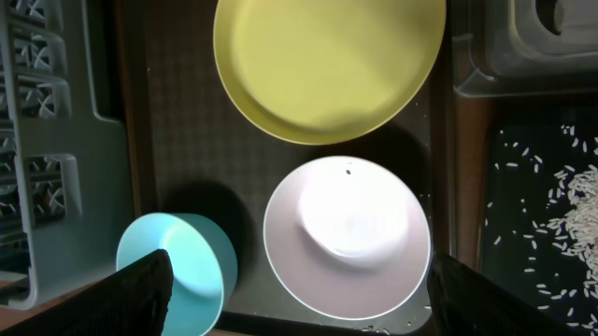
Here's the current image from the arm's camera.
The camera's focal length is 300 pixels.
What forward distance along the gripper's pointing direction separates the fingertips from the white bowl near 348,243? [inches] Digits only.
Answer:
5.4
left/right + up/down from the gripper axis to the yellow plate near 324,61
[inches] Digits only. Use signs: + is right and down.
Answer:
[+0.9, -1.8]
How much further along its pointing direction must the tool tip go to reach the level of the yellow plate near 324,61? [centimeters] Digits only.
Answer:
19.8
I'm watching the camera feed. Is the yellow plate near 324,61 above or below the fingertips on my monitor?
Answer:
above
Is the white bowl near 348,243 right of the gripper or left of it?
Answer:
right
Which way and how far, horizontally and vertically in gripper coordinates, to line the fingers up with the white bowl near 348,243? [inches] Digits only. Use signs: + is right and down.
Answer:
[+1.7, +3.8]
